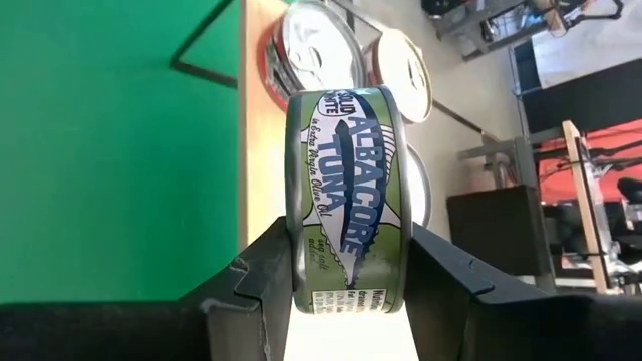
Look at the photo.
Q1. What is the longest measurement of the green-labelled albacore tuna can?
A) 6.8 centimeters B) 12.8 centimeters
A1. A

Q2. Could you tell me whether the green-labelled albacore tuna can would fit into a gap 6.6 centimeters wide?
A) No B) Yes
A2. B

